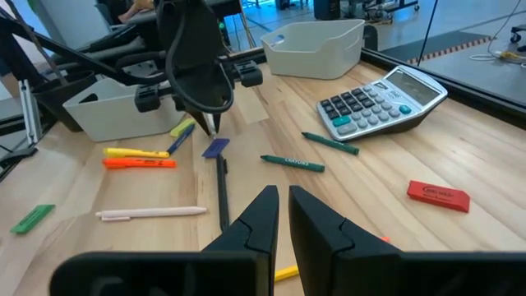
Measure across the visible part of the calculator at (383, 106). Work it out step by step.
True size ~ 15.0 cm
Opposite edges: (329, 131), (437, 82)
Apparent size = sqrt((437 - 329)**2 + (131 - 82)**2) = 119 px
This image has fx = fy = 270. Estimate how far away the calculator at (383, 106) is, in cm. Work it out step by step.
Distance = focal length * true size / apparent size = 270 * 15.0 / 119 = 34.0 cm
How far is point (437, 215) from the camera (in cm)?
23.8
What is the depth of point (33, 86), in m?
0.610
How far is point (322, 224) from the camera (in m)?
0.072
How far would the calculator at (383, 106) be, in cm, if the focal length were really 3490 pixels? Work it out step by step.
Distance = focal length * true size / apparent size = 3490 * 15.0 / 119 = 439.9 cm
